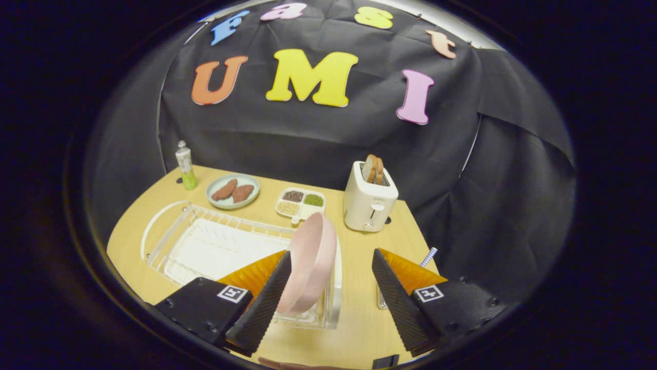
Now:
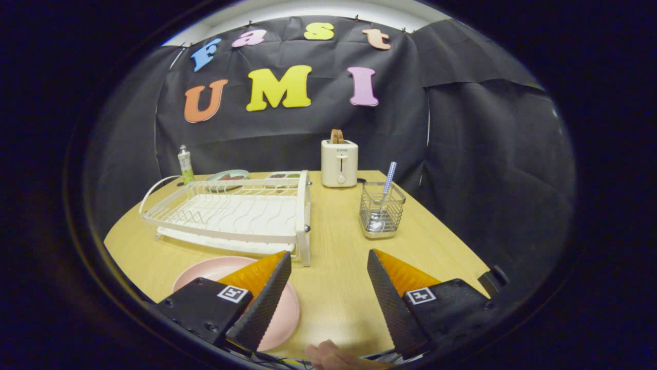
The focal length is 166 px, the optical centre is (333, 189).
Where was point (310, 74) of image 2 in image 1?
[355, 67]
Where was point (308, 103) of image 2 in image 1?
[344, 103]
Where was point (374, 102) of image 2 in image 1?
[424, 120]
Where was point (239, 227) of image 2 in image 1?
hidden
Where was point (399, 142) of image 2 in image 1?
[432, 169]
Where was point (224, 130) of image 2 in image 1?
[235, 120]
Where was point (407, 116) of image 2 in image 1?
[450, 143]
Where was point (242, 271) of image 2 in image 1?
on the gripper
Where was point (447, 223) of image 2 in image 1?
[446, 261]
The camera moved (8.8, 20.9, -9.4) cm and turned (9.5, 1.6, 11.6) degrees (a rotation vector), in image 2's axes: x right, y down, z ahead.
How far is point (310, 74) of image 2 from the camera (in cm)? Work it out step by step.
Match in image 1: (355, 67)
Lens distortion: too large to triangulate
Depth by eye ≈ 66.0 cm
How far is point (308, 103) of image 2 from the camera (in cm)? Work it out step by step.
Match in image 1: (344, 103)
Lens distortion: too large to triangulate
Depth by eye ≈ 72.8 cm
